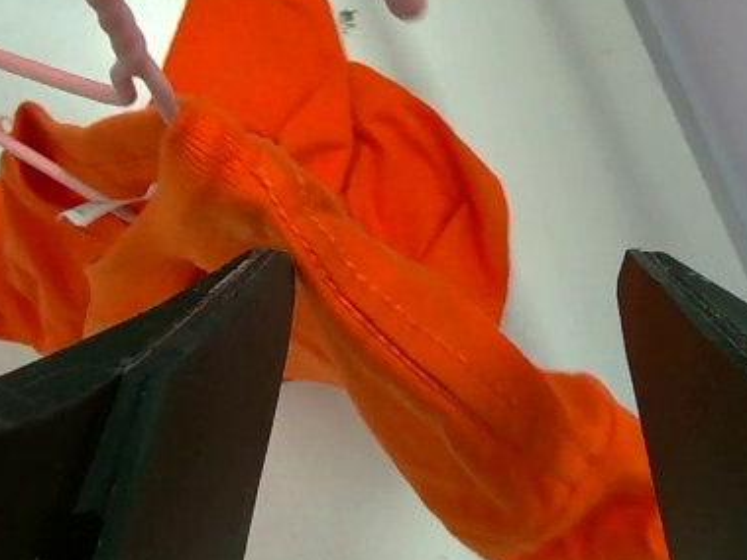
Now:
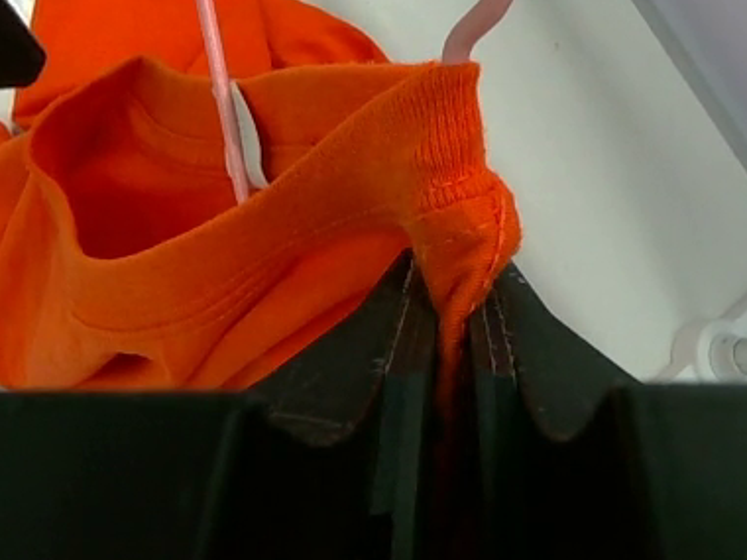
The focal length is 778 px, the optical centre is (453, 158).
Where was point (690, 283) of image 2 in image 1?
hidden
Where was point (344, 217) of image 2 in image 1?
moved
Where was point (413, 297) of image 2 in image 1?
on the gripper
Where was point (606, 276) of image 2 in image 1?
[604, 385]
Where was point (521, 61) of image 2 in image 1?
[567, 175]
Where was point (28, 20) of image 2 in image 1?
[158, 62]
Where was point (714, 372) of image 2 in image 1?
hidden
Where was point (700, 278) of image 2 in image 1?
hidden
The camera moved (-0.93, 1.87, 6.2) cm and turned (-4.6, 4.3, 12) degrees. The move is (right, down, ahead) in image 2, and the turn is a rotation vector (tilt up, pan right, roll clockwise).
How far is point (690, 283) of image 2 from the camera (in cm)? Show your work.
Same point in image 1: hidden, so can't triangulate
Estimated depth ≈ 58.2 cm
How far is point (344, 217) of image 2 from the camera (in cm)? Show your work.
Same point in image 1: it moved, so can't triangulate
Estimated depth ≈ 14.1 cm
